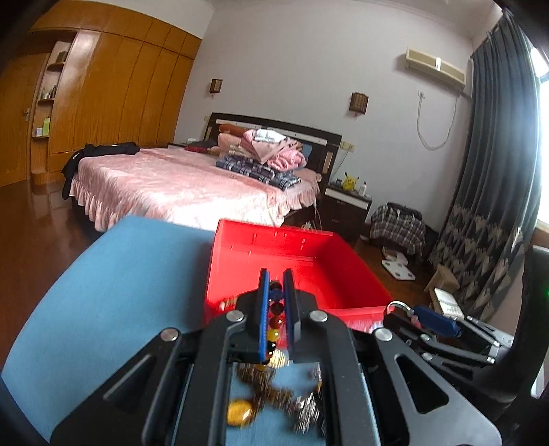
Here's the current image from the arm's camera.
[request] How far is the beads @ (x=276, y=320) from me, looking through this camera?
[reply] About 0.10 m.
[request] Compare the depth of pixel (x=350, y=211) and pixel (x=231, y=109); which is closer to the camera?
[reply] Pixel (x=350, y=211).
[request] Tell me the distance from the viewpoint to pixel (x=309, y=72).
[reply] About 2.13 m.
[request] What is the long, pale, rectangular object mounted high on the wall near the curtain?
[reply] It appears to be a wall-mounted air conditioning unit.
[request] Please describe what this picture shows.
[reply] The picture shows a black gripper holding a string of beads in front of an open red box and assorted jewellery on a blue surface, with a bed, wooden wardrobe and dark curtain in the bedroom behind.
